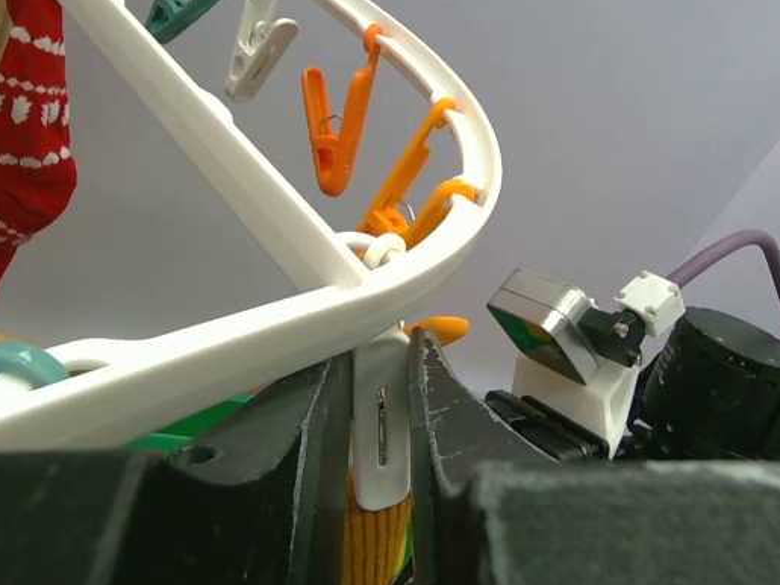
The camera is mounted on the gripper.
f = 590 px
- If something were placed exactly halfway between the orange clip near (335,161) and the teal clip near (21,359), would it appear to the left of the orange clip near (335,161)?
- yes
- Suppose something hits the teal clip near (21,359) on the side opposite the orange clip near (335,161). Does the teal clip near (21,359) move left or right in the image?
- right
